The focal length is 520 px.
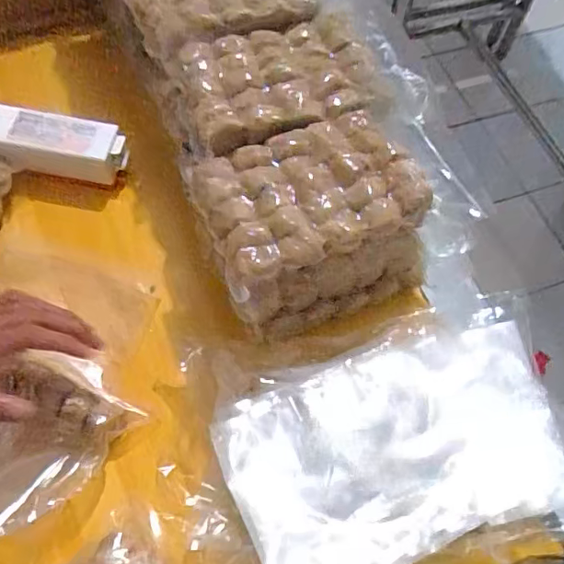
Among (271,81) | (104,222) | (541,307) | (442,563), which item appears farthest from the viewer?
(541,307)

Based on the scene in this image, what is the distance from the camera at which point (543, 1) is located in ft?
6.36

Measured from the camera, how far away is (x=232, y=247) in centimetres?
43.3

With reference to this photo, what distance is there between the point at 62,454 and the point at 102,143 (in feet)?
1.08

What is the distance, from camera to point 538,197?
5.475 feet

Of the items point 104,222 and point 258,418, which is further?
point 104,222

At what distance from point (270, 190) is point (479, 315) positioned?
23.3 cm

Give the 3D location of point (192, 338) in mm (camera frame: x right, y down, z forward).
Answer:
(-92, 59, 536)

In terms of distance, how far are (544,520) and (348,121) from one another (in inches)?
15.69

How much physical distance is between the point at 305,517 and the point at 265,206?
0.827ft

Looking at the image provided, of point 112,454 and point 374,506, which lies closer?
point 374,506

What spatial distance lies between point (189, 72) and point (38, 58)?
0.38m

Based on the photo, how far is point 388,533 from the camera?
384 millimetres

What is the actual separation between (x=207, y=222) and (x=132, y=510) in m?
0.26

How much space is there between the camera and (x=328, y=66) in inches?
21.16

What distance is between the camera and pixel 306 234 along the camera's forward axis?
0.43 metres

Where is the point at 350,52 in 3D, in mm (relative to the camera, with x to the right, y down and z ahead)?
(64, -214, 528)

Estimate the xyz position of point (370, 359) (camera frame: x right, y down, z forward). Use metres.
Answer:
(0.080, 0.072, 0.472)

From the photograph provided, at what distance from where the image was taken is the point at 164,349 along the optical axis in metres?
0.53

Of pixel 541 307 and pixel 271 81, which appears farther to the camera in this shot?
pixel 541 307

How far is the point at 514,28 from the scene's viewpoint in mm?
1925

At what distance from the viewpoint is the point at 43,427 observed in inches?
17.67

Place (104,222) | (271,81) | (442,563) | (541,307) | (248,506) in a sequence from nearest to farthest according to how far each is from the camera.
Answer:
(248,506) < (442,563) < (271,81) < (104,222) < (541,307)
